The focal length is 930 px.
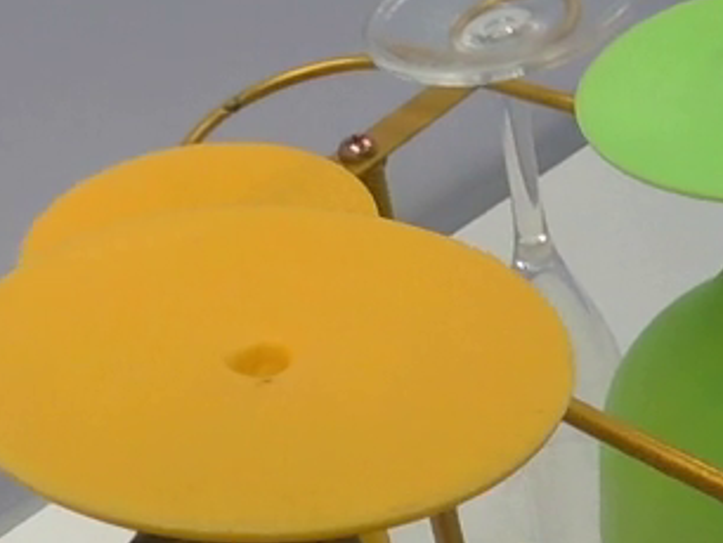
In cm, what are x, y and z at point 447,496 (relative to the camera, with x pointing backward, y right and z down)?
(-9.1, 0.9, 2.3)

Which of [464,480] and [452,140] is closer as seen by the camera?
[464,480]

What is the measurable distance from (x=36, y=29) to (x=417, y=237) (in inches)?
17.80

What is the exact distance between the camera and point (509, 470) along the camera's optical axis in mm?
95

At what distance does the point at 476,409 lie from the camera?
0.342ft

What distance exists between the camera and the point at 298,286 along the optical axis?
0.416 feet

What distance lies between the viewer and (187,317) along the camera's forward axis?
120 mm

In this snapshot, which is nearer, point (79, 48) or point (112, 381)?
point (112, 381)

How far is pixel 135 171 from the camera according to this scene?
0.718 feet

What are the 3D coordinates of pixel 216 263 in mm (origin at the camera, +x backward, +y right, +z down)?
(-131, -21, -1)

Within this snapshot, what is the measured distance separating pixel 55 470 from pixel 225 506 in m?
0.019

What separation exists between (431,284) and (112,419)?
48mm

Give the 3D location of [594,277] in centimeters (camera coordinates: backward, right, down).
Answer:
(-69.7, 17.1, 0.6)

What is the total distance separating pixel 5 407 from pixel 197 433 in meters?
0.023

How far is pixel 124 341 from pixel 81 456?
0.076ft

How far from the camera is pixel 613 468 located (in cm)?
26.1

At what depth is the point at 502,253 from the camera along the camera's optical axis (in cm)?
73.5

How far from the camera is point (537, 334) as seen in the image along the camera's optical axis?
117mm

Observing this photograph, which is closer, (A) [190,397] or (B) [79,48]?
(A) [190,397]

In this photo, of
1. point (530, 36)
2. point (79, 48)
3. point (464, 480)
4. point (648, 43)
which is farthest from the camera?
point (79, 48)

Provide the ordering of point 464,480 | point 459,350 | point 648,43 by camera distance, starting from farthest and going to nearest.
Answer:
point 648,43, point 459,350, point 464,480

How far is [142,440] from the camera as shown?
98mm

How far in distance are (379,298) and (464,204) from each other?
70.0 centimetres
